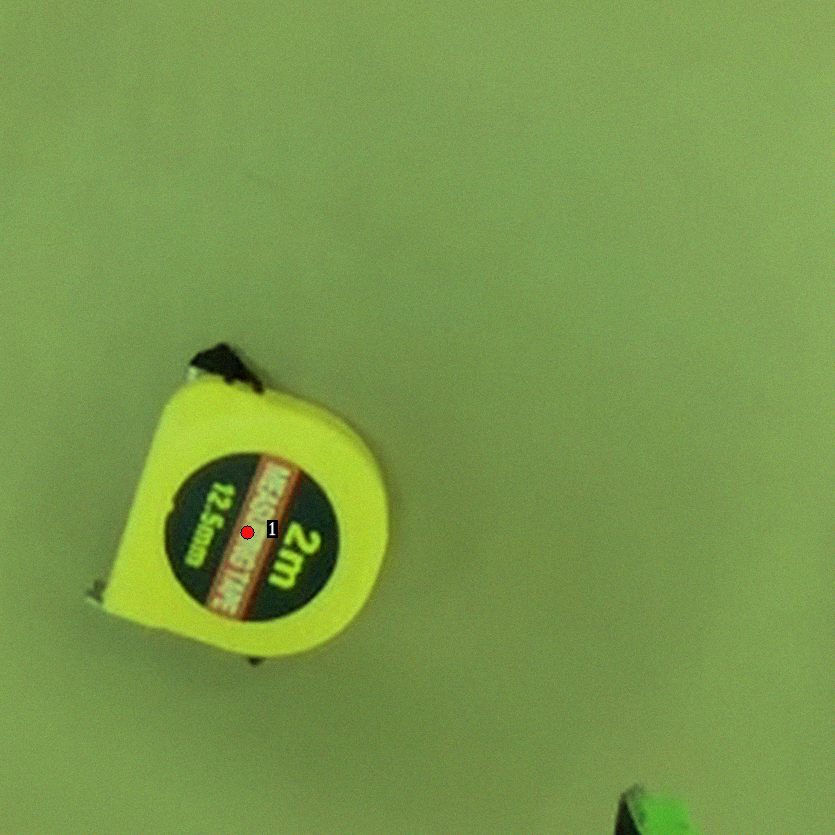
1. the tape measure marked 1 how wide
Measured across, the tape measure marked 1 comes to 6 centimetres.
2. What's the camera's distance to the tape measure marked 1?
In camera coordinates, the tape measure marked 1 has a depth of 26 centimetres.
